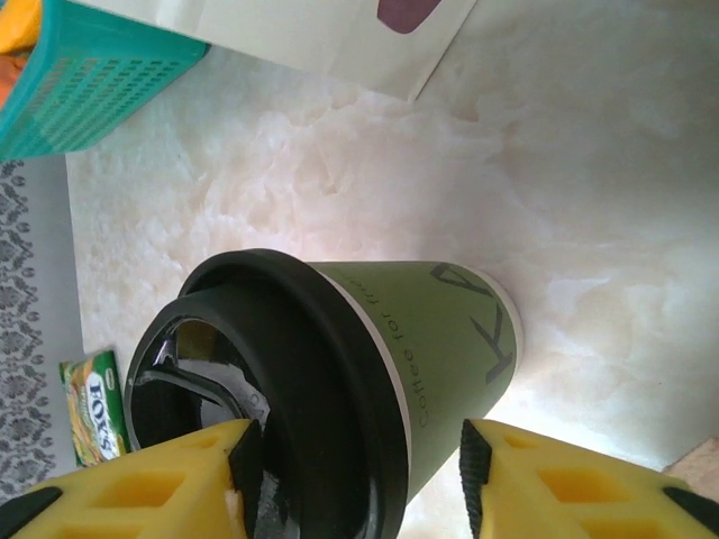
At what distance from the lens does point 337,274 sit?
0.110 metres

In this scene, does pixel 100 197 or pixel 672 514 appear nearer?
pixel 672 514

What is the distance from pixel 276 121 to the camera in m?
0.267

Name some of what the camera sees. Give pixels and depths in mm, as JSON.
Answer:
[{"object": "cup", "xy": [337, 371], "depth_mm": 90}]

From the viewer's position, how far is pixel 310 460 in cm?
8.2

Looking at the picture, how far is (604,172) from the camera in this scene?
0.152 metres

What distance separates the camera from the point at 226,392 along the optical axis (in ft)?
0.329

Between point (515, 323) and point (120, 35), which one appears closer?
point (515, 323)

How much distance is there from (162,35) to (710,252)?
30.4cm

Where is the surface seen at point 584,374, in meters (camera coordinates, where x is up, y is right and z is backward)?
(-0.037, 0.084, -0.163)

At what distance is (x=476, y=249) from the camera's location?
187 millimetres

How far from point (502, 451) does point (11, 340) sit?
0.692 m

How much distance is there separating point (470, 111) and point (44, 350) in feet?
2.151

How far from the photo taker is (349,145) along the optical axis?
23.0 centimetres

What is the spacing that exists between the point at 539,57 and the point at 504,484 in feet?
0.498

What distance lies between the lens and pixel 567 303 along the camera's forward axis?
0.164 meters

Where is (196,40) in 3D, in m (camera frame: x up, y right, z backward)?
(0.157, -0.110, -0.295)

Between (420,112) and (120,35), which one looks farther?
(120,35)
